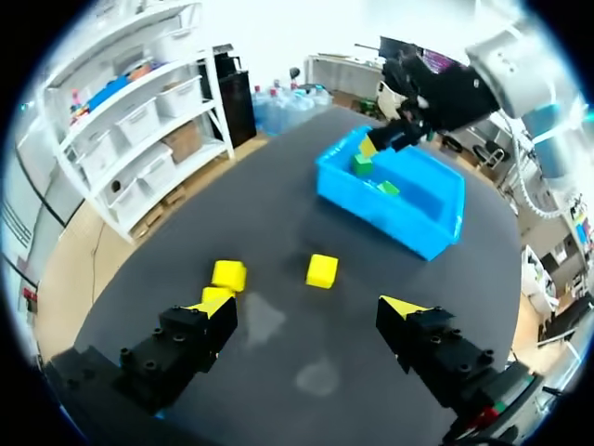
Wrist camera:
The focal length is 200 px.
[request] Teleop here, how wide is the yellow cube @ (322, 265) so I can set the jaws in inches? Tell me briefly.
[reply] Width-wise, the yellow cube @ (322, 265) comes in at 1.3 inches.
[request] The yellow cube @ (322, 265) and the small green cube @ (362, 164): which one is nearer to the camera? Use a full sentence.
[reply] Between the yellow cube @ (322, 265) and the small green cube @ (362, 164), the lens is nearest to the yellow cube.
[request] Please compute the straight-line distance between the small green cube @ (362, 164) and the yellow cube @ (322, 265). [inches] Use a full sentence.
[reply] distance from the small green cube @ (362, 164) to the yellow cube @ (322, 265) is roughly 8.2 inches
